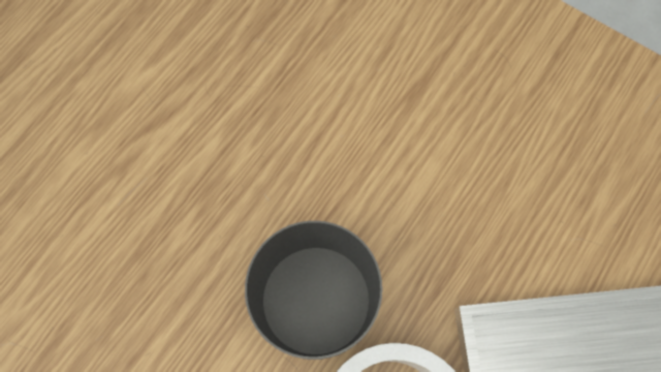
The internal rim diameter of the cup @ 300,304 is 8.1 centimetres.
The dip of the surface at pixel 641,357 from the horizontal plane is 0 deg.
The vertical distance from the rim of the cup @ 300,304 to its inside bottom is 6.4 centimetres.
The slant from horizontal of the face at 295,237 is 88 deg.
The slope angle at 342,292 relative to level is 0 deg.
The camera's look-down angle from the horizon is 73 deg.
